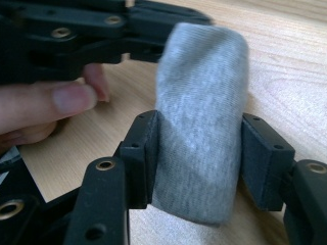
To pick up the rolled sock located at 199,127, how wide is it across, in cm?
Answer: approximately 3.2 cm
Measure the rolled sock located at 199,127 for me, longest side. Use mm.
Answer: approximately 74 mm
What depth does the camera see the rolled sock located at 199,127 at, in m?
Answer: approximately 0.082 m
